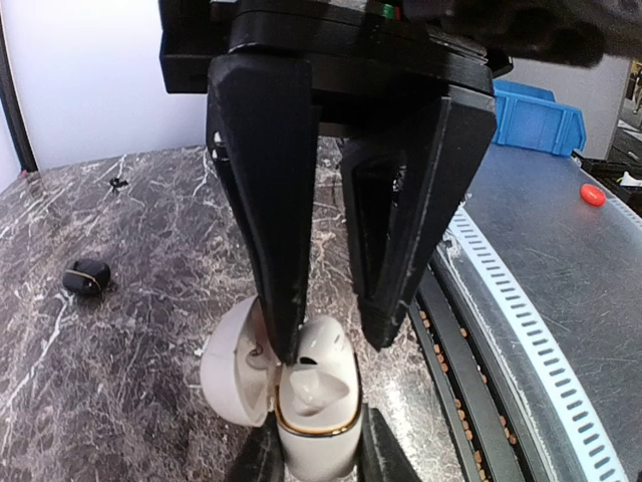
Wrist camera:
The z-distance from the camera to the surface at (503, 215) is 402 mm.
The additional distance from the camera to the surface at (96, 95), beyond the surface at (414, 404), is 364 mm.
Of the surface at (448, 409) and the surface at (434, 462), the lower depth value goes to the surface at (434, 462).
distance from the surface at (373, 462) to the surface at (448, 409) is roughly 180 mm
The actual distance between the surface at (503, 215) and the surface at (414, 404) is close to 296 mm.
